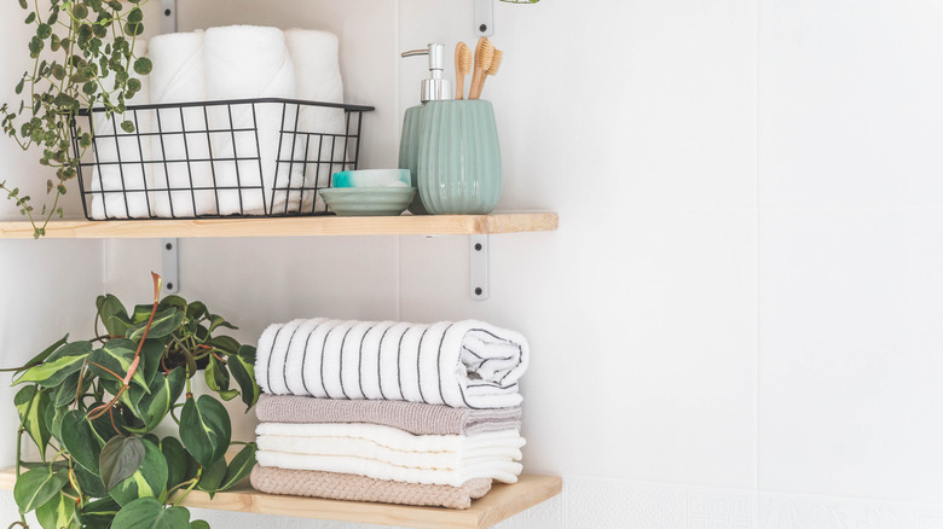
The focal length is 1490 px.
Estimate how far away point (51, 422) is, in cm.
151.7
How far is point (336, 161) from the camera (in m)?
1.577
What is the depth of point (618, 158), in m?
1.499
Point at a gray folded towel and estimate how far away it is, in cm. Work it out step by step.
Location: (386, 414)
Endpoints: (255, 407), (519, 422)
Span in pixels = √((519 - 255)² + (422 - 407)²) = 264 px
Real span ≈ 25.8 cm
Depth = focal length × real span / span in pixels = 1490 × 25.8 / 264 = 145.6 cm
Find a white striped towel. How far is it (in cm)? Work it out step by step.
Location: (393, 361)
Endpoints: (258, 356), (526, 366)
Span in pixels = √((526 - 258)² + (366 - 356)²) = 268 px
Real span ≈ 26.6 cm
Depth = focal length × real span / span in pixels = 1490 × 26.6 / 268 = 147.9 cm
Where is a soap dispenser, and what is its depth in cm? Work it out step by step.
Location: (416, 116)
Endpoints: (410, 211), (435, 44)
Span in pixels = √((435 - 410)² + (211 - 44)²) = 169 px
Real span ≈ 17.0 cm
Depth = focal length × real span / span in pixels = 1490 × 17.0 / 169 = 149.9 cm
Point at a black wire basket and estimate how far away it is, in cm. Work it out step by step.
Location: (214, 158)
Endpoints: (79, 168), (359, 146)
Span in pixels = √((359 - 79)² + (168 - 146)²) = 281 px
Real span ≈ 28.9 cm
Depth = focal length × real span / span in pixels = 1490 × 28.9 / 281 = 153.2 cm
